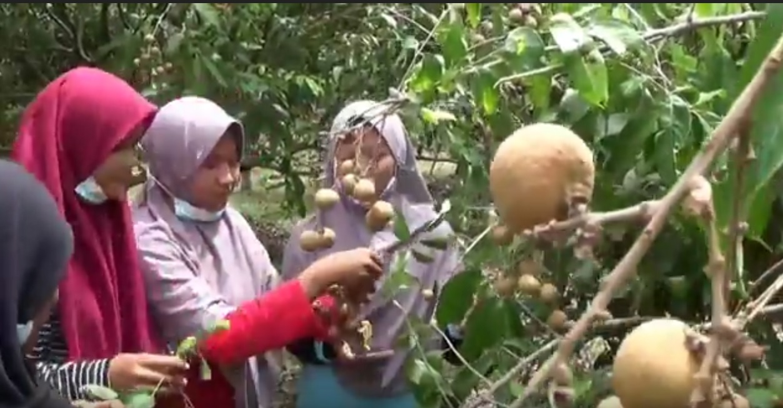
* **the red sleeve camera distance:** 336 centimetres
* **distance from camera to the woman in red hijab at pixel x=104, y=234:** 349 centimetres
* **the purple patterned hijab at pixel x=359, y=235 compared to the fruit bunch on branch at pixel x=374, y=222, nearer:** the fruit bunch on branch
